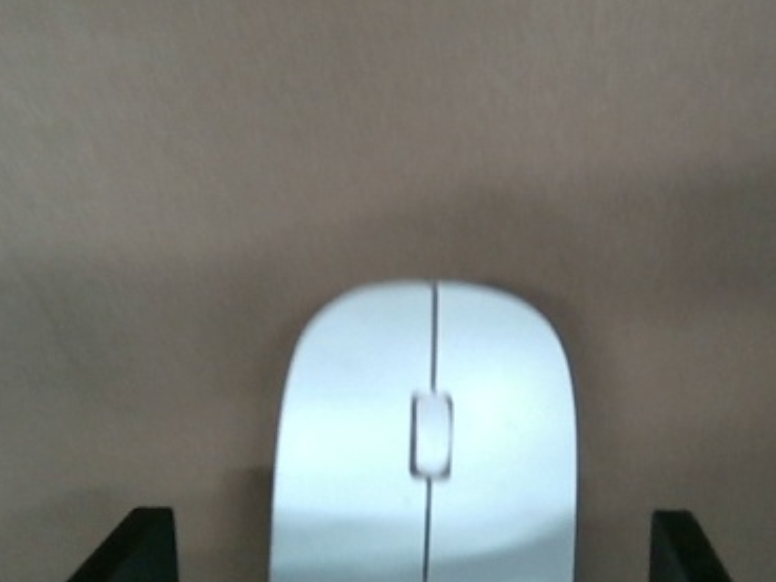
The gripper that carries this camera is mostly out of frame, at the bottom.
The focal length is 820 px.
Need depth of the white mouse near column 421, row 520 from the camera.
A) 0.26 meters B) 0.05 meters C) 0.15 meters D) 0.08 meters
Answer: C) 0.15 meters
